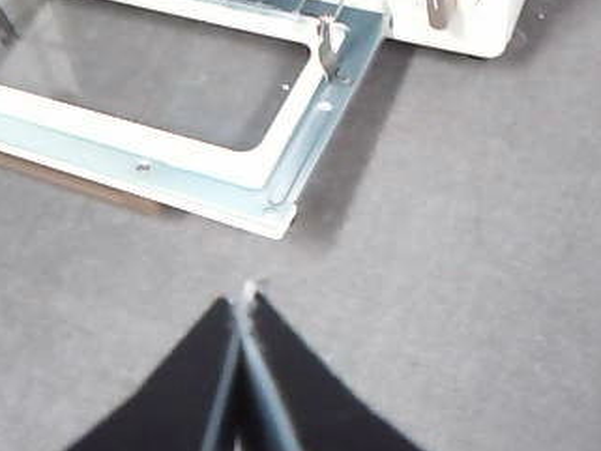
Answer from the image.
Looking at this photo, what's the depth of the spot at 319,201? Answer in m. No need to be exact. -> 0.48
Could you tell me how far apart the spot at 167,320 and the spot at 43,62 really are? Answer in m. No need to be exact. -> 0.22
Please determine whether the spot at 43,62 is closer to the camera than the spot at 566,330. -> no
